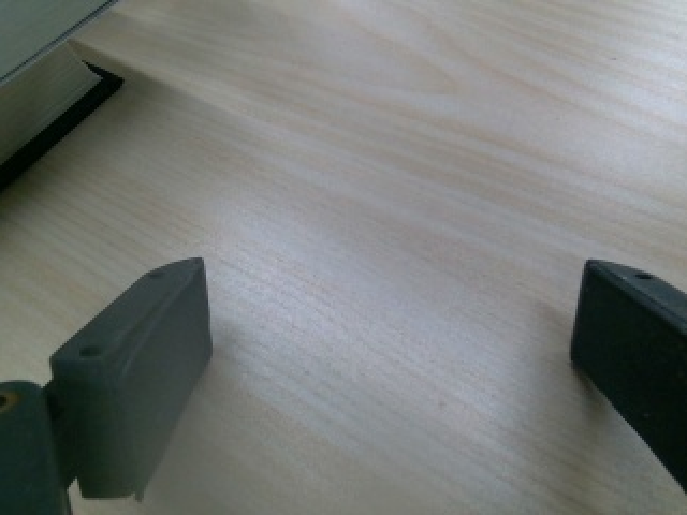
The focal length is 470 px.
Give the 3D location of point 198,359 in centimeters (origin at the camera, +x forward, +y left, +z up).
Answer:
(9.0, 2.8, -2.0)

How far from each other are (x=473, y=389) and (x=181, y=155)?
97 mm

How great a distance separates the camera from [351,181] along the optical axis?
0.12m

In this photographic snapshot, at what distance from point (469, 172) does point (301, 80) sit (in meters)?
0.06

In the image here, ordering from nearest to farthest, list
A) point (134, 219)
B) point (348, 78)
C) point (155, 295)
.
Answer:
point (155, 295)
point (134, 219)
point (348, 78)

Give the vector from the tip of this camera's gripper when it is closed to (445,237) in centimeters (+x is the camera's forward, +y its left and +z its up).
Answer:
(0.4, -1.5, 1.1)

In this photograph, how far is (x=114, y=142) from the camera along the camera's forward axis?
133mm

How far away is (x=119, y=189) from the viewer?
0.12 m

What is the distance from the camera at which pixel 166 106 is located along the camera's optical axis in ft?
0.46

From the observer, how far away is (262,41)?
0.498 feet

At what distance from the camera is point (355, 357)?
0.336ft

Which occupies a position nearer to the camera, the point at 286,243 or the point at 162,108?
the point at 286,243

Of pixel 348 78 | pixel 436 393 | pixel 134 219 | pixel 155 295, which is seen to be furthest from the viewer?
pixel 348 78

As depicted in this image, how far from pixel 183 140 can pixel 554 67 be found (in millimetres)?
115

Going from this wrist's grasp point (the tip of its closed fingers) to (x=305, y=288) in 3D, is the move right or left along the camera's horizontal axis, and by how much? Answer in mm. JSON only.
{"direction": "left", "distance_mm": 19}

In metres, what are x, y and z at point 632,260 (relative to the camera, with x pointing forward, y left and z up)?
(0.112, -0.070, -0.001)

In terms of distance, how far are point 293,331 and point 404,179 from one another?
0.05m

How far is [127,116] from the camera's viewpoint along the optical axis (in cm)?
13.7

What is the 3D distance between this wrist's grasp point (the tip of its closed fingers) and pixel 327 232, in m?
0.02

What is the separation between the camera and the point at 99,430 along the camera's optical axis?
6.1cm

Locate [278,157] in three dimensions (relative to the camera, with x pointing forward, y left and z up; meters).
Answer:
(0.129, 0.018, 0.028)

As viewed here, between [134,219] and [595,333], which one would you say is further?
[134,219]

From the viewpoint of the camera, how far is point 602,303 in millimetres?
79

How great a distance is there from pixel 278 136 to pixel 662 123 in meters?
0.11

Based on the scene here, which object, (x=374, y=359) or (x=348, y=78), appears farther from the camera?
(x=348, y=78)

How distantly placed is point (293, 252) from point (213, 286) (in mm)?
21

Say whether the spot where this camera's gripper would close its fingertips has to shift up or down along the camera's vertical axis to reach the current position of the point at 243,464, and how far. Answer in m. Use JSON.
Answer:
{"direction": "down", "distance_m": 0.035}
